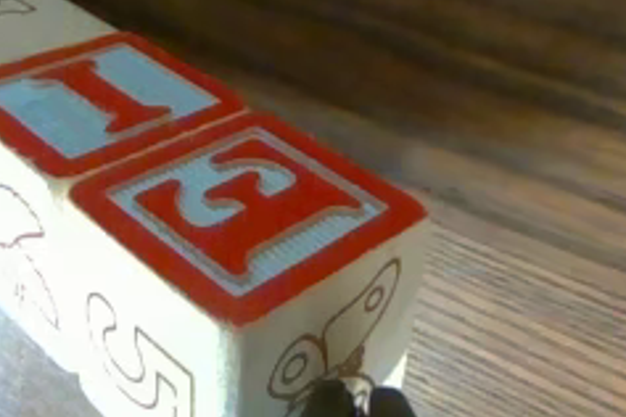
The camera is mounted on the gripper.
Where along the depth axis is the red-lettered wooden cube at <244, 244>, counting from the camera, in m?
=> Close to 0.091 m.
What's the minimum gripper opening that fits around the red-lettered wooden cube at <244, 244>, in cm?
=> About 4.3 cm across.
